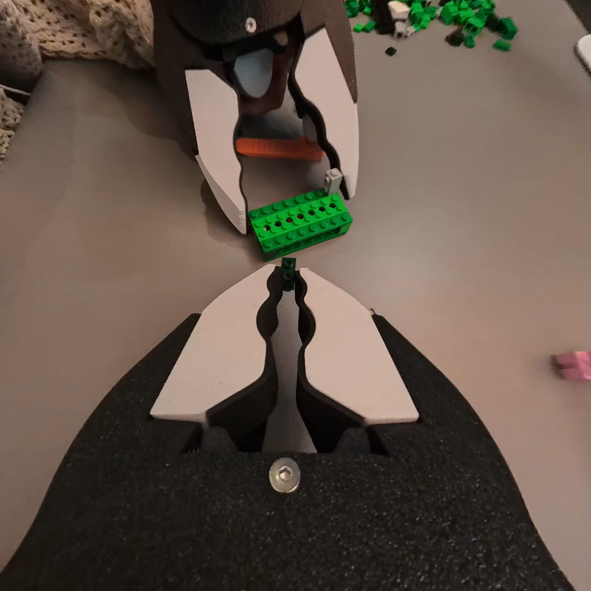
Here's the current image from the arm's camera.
(1) nearer the camera? the point at (x=565, y=329) or the point at (x=269, y=431)
Solution: The point at (x=269, y=431)
(2) nearer the camera? the point at (x=82, y=305) or the point at (x=161, y=480)
Solution: The point at (x=161, y=480)
(3) nearer the camera? the point at (x=42, y=341) or the point at (x=334, y=345)
Solution: The point at (x=334, y=345)
(4) how far away is the point at (x=161, y=480) from the point at (x=334, y=345)
Solution: Roughly 5.3 cm
(5) In this picture, how far from the camera is the point at (x=7, y=332)?
Solution: Roughly 15.5 cm
(6) What distance is there between the point at (x=7, y=332) and the point at (x=82, y=305)?
Solution: Roughly 4.2 cm
